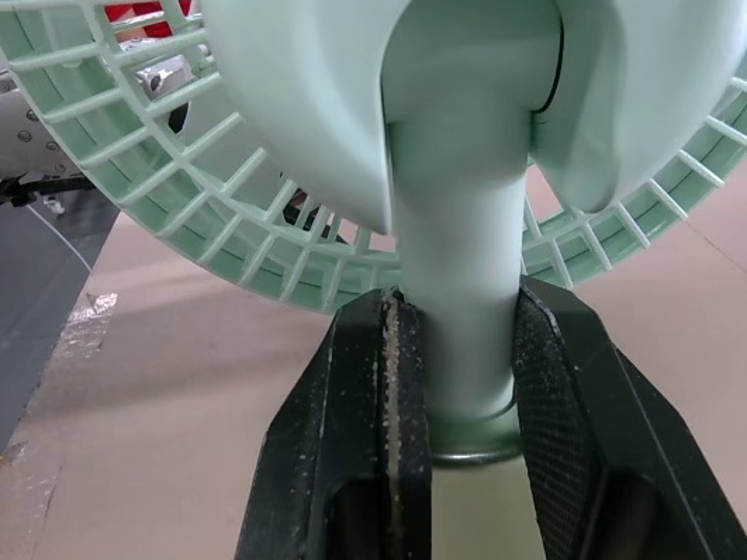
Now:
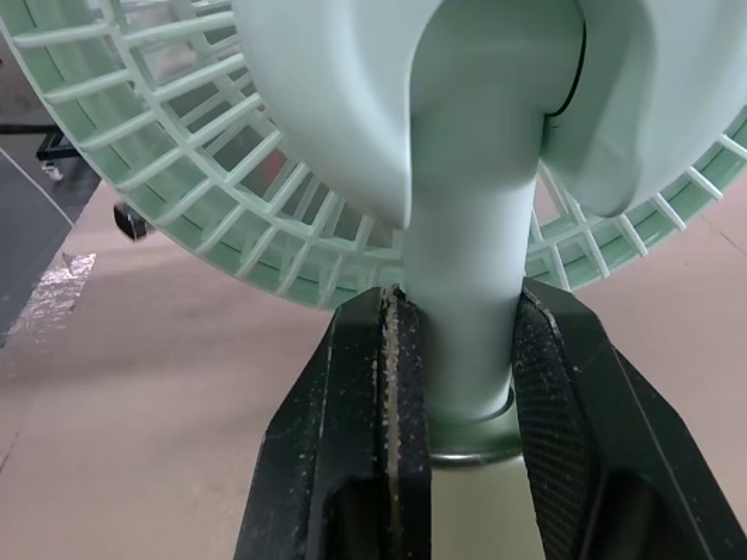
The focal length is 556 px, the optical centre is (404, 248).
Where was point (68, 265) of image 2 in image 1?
[92, 304]
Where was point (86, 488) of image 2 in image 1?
[129, 514]
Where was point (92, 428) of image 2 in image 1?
[129, 458]
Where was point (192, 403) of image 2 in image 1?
[219, 429]
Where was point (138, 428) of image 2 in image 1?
[172, 455]
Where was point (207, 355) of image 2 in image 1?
[230, 383]
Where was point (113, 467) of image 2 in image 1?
[152, 493]
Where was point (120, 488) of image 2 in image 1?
[160, 512]
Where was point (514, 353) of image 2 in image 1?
on the gripper
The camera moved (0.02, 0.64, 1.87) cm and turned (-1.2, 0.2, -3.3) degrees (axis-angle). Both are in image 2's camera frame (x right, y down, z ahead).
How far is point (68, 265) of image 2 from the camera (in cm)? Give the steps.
Same point in image 1: (92, 304)
Lens distortion: small
Corrected for the turn = (92, 304) rotated by (1.2, -0.2, 3.3) degrees = (88, 274)
Disparity in x = 88 - 68 = 20 px
Pixels from centre = 88 - 404 = -316 px
Depth = (focal length * move right - pixels from centre * move ahead) / disparity = (556 * 0.02 - (-316) * 1.87) / 20 = (11.12 - (-590.92)) / 20 = 602.04 / 20 = 30.1 cm
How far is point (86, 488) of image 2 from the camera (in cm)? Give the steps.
Same point in image 1: (129, 514)
Lens distortion: small
Corrected for the turn = (129, 514) rotated by (1.2, -0.2, 3.3) degrees = (115, 484)
Disparity in x = 115 - 86 = 29 px
Pixels from centre = 115 - 404 = -289 px
Depth = (focal length * move right - pixels from centre * move ahead) / disparity = (556 * 0.02 - (-289) * 1.87) / 29 = (11.12 - (-540.43)) / 29 = 551.55 / 29 = 19.0 cm
